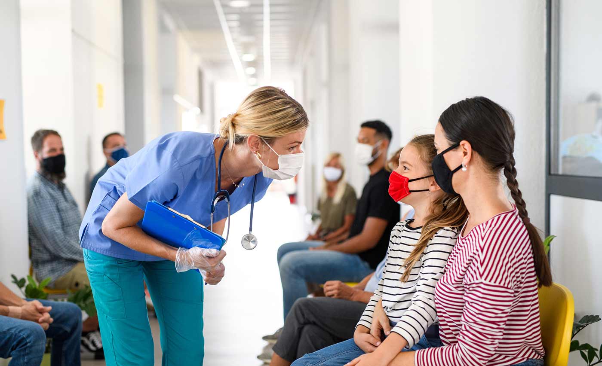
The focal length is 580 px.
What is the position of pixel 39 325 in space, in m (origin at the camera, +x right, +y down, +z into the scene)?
(-1.03, 0.56, 2.30)

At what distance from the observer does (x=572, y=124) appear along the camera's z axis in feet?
8.05

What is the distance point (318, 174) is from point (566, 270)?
766 centimetres

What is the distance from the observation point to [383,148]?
12.4 feet

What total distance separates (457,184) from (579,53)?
1.20m

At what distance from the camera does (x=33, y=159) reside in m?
4.66

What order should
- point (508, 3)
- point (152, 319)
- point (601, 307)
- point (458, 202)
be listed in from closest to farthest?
point (458, 202), point (601, 307), point (508, 3), point (152, 319)

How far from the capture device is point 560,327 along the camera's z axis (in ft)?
4.96

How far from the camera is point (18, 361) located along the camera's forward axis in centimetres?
224

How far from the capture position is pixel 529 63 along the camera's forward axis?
2.63 metres

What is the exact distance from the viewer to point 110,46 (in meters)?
6.56

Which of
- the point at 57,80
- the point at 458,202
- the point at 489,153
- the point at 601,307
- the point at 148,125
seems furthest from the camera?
the point at 148,125

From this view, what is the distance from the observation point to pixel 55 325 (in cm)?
260

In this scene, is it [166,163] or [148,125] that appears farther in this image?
[148,125]

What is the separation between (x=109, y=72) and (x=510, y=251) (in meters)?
5.88

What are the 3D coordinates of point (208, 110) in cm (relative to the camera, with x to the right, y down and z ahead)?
(-288, -226, 1809)

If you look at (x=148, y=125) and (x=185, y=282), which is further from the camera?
(x=148, y=125)

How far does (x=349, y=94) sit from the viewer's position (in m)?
7.43

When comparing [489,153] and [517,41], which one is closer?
[489,153]

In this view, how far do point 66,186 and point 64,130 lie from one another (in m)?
1.11

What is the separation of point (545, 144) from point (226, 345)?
2.16 metres

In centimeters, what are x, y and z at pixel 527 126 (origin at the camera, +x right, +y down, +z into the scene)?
(103, -26, 266)

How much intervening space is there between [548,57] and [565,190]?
1.99 feet
